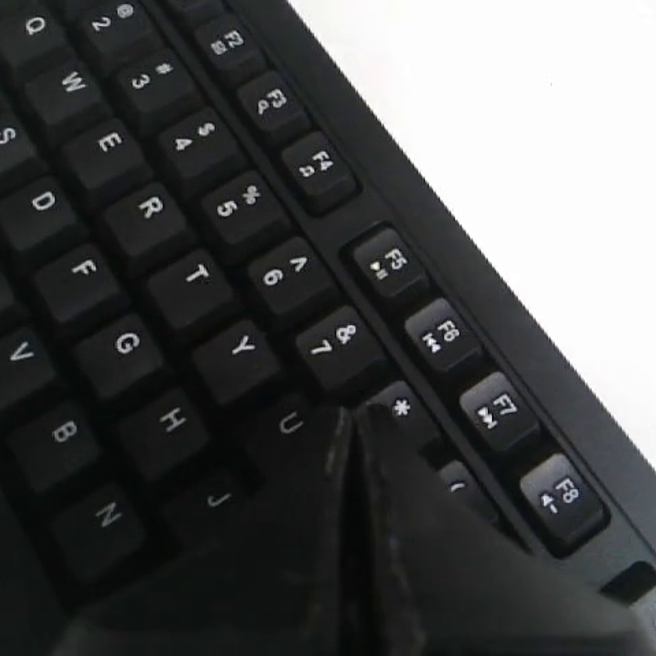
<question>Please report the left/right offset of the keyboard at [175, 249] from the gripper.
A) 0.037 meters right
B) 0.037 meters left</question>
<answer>B)</answer>
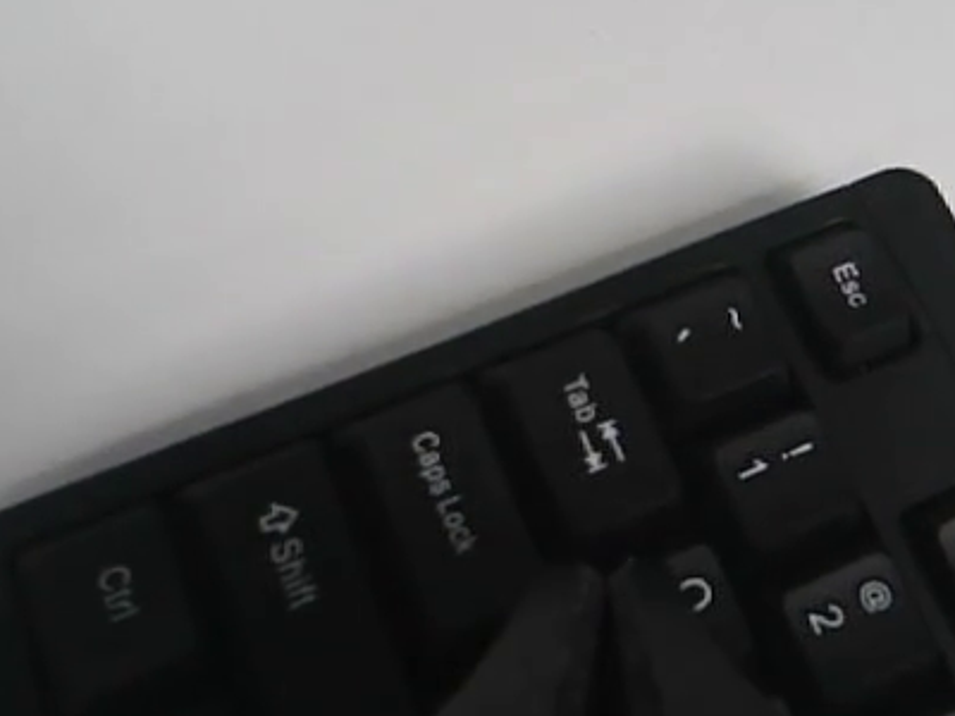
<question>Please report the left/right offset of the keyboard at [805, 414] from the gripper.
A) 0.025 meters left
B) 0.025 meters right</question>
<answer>B)</answer>
